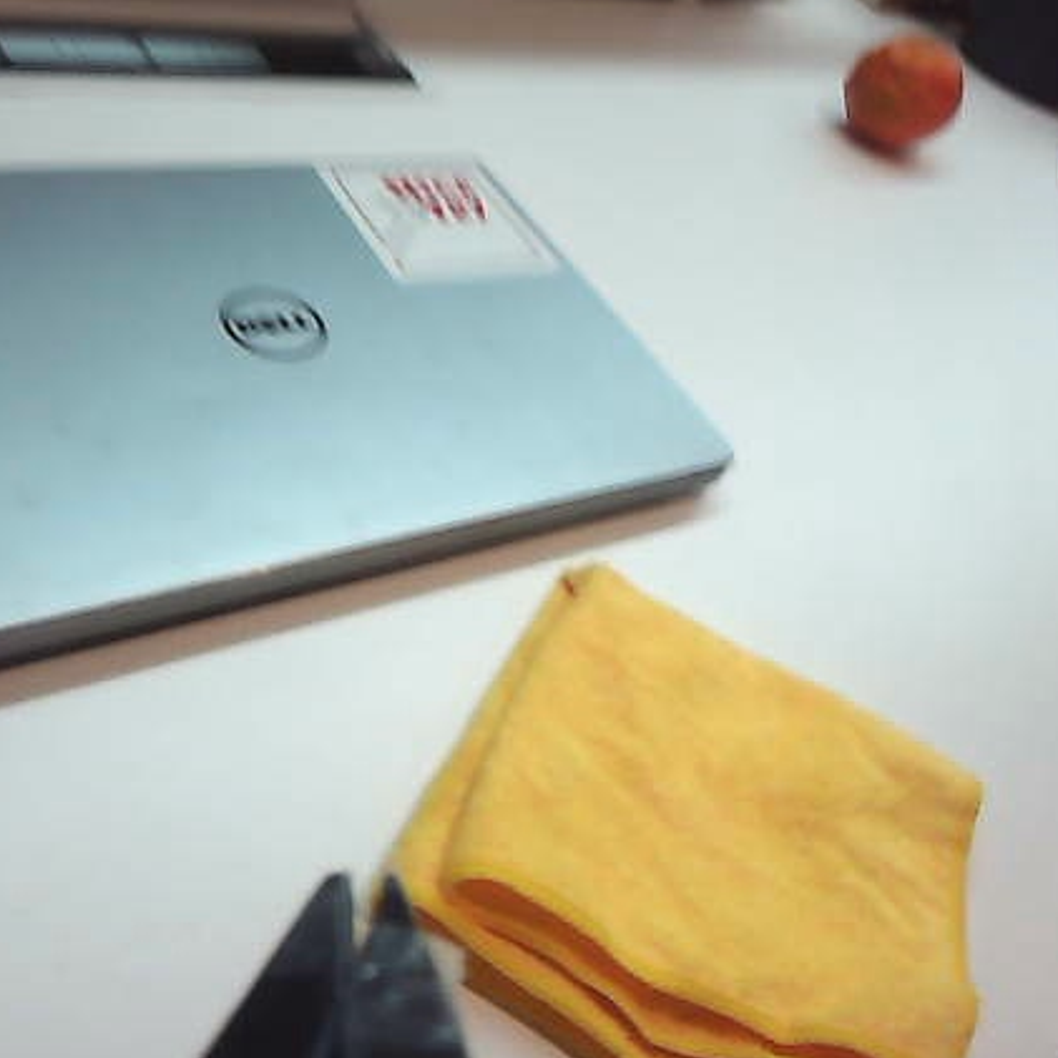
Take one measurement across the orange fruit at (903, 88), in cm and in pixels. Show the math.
True span: about 6.6 cm
Edge pixels: (884, 46), (924, 136)
Span in pixels = sqrt((924 - 884)^2 + (136 - 46)^2) = 98 px
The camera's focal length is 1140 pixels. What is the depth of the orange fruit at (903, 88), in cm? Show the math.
Depth = focal length * true span / span in pixels = 1140 * 6.6 / 98 = 76.8 cm
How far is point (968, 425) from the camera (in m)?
0.574
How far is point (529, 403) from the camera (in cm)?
44.8
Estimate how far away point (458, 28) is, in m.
0.741
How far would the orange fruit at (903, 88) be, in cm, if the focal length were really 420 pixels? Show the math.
Depth = focal length * true span / span in pixels = 420 * 6.6 / 98 = 28.3 cm
